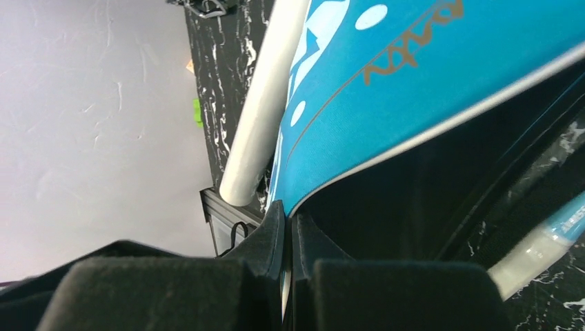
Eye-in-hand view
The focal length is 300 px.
The range from the camera to the spot at (453, 86) is 0.08 m.
The depth of the spot at (116, 31) exceeds that of the spot at (512, 241) by 0.35 m.
From where the picture was taken, the spot at (227, 166) is about 0.50 m away.
Judging by eye, the spot at (173, 107) is 0.70 m from the camera.
From the viewpoint of this photo, the spot at (370, 158) is 0.10 m away.
